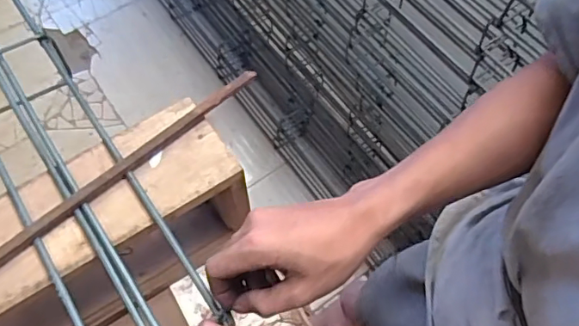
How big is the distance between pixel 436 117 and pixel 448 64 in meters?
0.218

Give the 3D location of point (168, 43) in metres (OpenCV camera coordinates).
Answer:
(-0.467, -0.459, 2.013)

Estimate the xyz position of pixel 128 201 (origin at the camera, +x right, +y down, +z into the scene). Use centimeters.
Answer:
(-14.2, 3.4, 46.2)

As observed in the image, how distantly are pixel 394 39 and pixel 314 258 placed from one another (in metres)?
0.959

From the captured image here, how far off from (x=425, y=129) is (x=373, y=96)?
207 mm

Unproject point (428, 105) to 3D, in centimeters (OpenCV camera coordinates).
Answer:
(36.9, -15.3, 139.1)

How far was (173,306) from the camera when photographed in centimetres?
56.6

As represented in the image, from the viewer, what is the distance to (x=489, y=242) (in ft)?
1.622

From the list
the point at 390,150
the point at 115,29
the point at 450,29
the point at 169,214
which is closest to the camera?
the point at 169,214

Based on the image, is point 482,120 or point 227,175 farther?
point 227,175

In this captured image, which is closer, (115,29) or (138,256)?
(138,256)

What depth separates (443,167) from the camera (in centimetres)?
39.9

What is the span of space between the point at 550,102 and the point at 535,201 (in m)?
0.097

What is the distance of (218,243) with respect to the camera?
579 mm

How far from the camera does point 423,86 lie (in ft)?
4.386

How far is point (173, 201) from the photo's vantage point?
1.527 ft

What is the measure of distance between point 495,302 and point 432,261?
16.2cm

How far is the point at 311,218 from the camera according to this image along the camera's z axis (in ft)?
1.241

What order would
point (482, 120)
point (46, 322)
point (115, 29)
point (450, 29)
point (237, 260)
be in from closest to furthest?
1. point (237, 260)
2. point (482, 120)
3. point (46, 322)
4. point (450, 29)
5. point (115, 29)

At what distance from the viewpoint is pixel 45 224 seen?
44.1 cm

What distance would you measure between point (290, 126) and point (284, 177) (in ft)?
0.536

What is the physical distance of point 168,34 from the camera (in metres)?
2.027

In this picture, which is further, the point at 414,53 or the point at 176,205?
the point at 414,53
